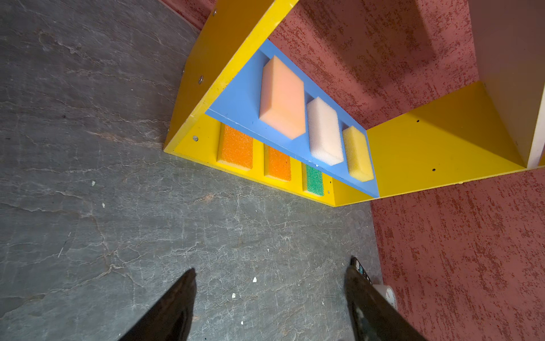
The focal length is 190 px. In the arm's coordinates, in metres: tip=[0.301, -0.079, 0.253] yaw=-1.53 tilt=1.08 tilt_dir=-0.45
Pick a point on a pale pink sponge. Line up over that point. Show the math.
Pale pink sponge: pixel (282, 87)
Where the gripper would land: (148, 270)
Error right in the picture ≈ 0.088 m
Error up in the picture ≈ 0.232 m
Picture right, in the arm's axes = (cos(yaw), sin(yaw)) = (cos(-1.53), sin(-1.53)) = (0.041, -0.999)
Picture up, in the arm's axes = (-sin(yaw), cos(yaw)) = (0.999, 0.041)
Move = error right × picture right + error up × picture up = 0.088 × (0.041, -0.999) + 0.232 × (0.999, 0.041) = (0.235, -0.078) m
New position = tip + move = (0.301, -0.079) + (0.235, -0.078) = (0.536, -0.157) m
Length of the move = √(0.235² + (-0.078)²) = 0.248 m
Lined up already (within 0.02 m)? 0.248 ≥ 0.02, so no
